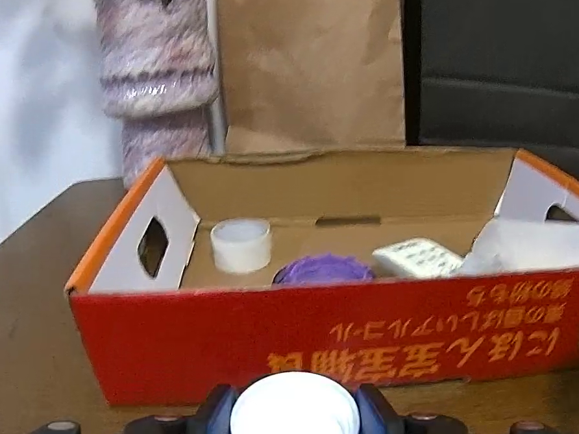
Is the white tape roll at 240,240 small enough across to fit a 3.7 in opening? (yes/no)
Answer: Yes.
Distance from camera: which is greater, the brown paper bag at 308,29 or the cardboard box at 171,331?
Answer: brown paper bag
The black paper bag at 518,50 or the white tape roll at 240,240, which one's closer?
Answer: white tape roll
